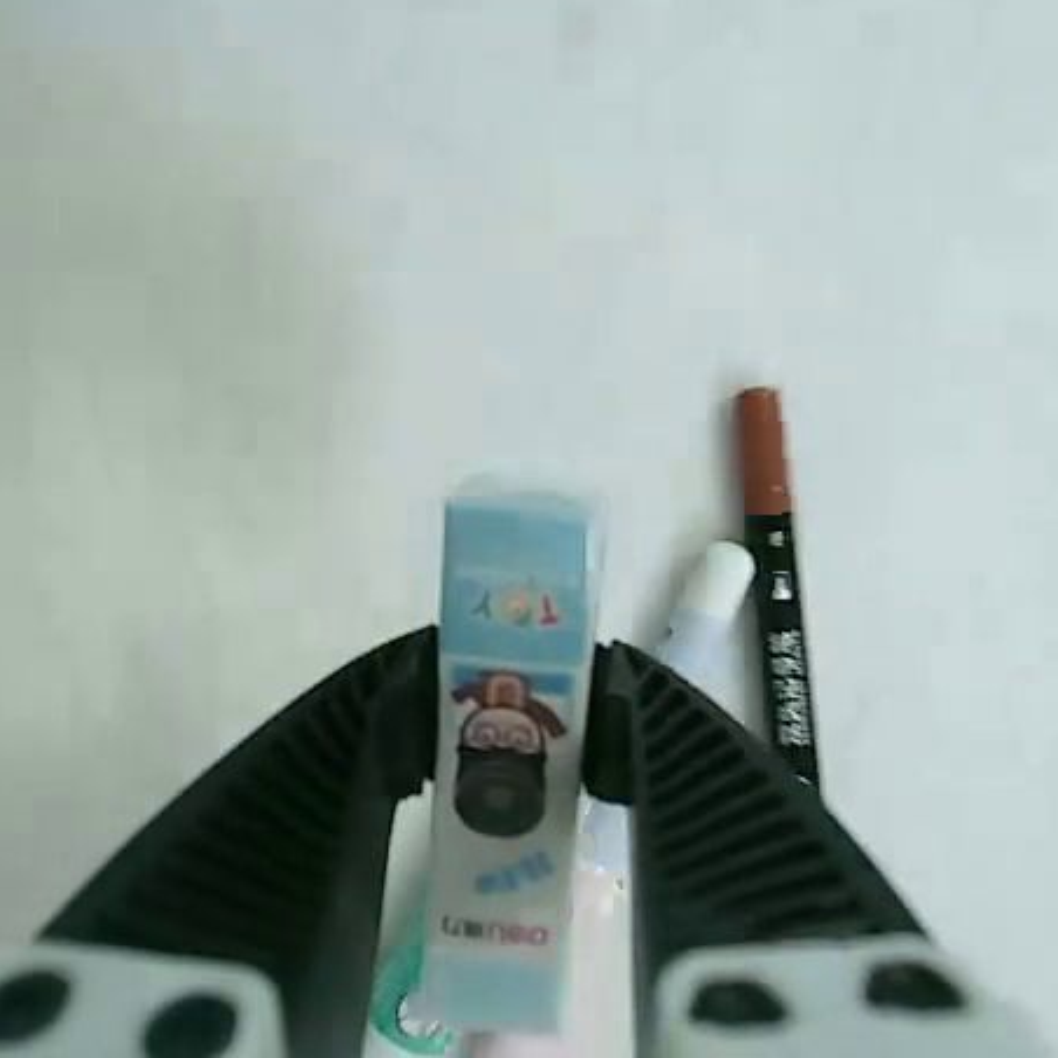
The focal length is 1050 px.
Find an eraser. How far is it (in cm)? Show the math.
Location: (523, 553)
Edges: (439, 755), (579, 763)
Size in the image = √((579 - 439)² + (763 - 755)²) = 140 px
Real size ≈ 1.7 cm
Distance = focal length × real size / size in the image = 1050 × 1.7 / 140 = 12.8 cm
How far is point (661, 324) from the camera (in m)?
0.212
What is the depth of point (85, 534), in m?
0.211
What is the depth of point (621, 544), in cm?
21.7
